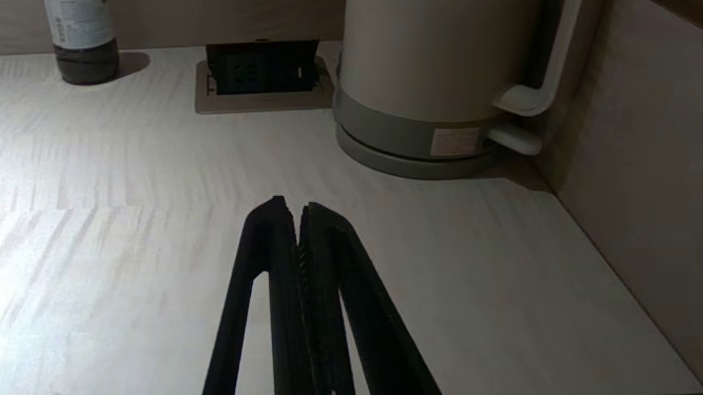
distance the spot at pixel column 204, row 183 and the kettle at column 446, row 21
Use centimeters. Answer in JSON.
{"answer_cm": 20.7}
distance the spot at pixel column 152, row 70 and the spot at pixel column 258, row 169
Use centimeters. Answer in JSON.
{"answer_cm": 23.3}
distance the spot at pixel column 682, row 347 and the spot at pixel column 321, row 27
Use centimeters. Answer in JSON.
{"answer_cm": 49.8}
